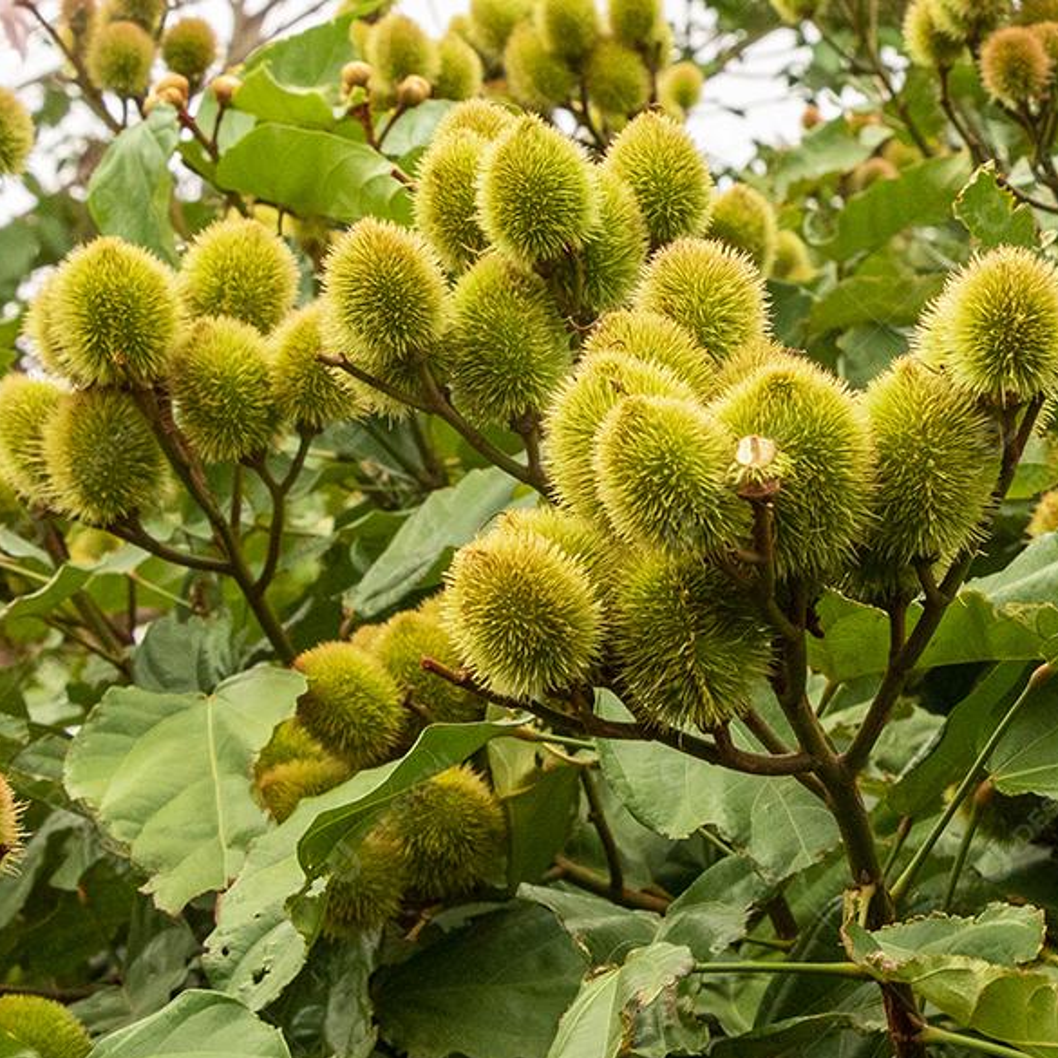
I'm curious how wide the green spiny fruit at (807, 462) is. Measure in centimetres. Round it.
3 centimetres
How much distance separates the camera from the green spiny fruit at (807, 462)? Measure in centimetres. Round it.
59 centimetres
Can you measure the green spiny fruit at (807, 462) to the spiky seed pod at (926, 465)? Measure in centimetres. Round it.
3 centimetres
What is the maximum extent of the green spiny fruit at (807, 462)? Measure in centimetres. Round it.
5 centimetres
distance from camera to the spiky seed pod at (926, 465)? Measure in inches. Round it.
24 inches
